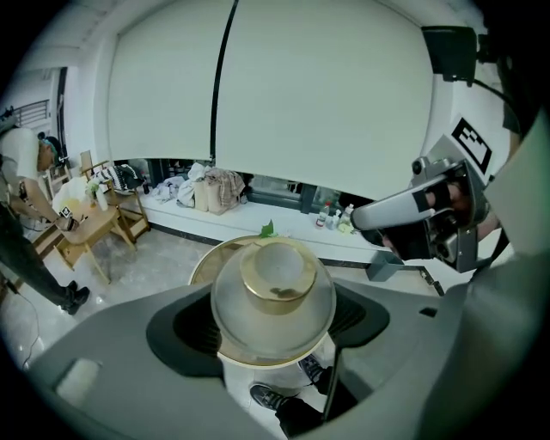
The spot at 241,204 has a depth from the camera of 114 centimetres.
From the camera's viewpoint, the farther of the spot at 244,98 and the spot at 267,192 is the spot at 267,192.
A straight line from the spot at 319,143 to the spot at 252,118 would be 51 centimetres long.
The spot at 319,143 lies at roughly 82 centimetres from the camera.
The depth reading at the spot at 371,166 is 84 centimetres.
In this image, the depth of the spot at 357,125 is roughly 71 centimetres.
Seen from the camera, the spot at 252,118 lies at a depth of 78 centimetres.
